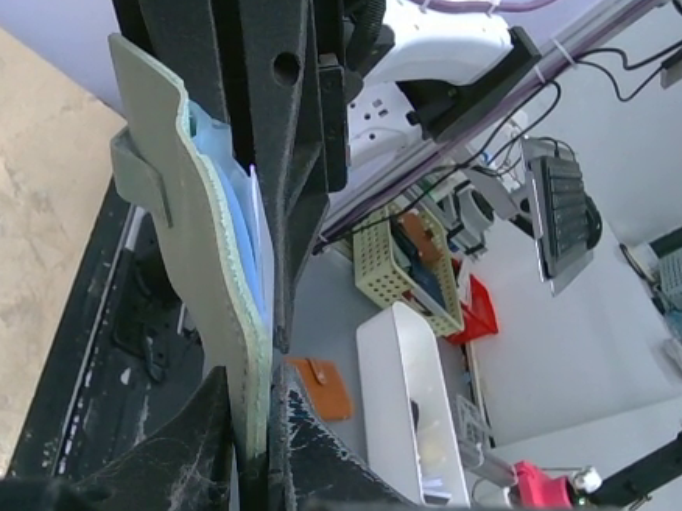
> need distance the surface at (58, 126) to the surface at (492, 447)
Just about 274 cm.
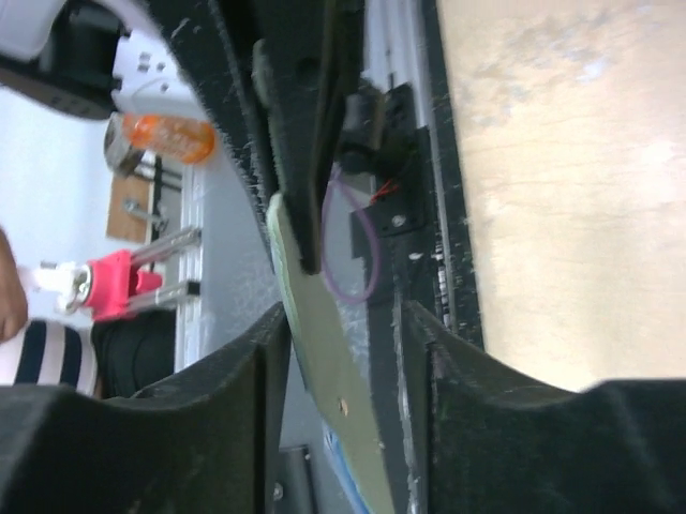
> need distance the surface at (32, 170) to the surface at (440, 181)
Just about 260 cm.
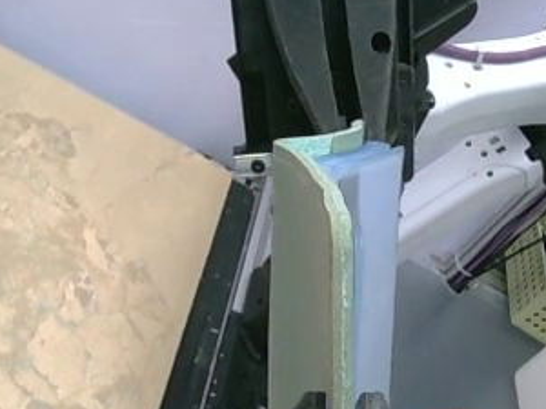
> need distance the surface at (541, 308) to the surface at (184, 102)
Just about 54 cm.
